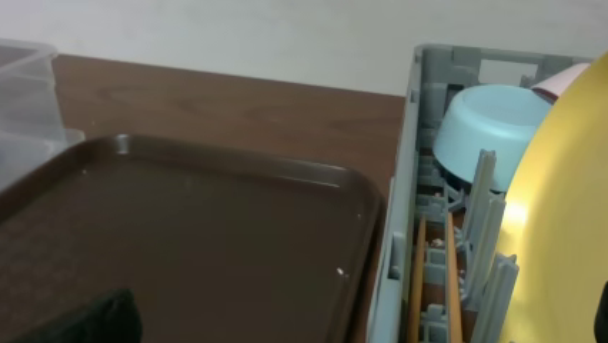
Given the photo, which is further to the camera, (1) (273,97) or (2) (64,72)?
(2) (64,72)

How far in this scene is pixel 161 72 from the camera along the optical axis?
2.182 ft

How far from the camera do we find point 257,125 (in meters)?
0.531

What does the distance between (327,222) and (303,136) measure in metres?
0.149

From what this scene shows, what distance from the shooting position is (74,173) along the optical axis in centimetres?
44.7

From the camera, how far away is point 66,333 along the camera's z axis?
0.079 meters

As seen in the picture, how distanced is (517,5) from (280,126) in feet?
0.985

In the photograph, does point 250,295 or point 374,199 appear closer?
point 250,295

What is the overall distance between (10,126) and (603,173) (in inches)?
17.31

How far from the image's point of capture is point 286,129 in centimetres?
52.0

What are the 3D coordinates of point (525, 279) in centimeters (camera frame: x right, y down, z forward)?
(13.3, 6.4, 26.4)

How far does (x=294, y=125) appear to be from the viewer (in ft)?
1.740

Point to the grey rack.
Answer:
(427,115)

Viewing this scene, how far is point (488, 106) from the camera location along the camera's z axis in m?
0.346

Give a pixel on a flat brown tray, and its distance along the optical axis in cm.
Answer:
[163, 243], 36.6 cm

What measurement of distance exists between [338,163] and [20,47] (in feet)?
1.022

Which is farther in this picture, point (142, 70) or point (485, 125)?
point (142, 70)

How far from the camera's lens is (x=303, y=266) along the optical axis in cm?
34.1

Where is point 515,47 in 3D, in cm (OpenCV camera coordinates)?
(24.9, -14.5, 51.2)
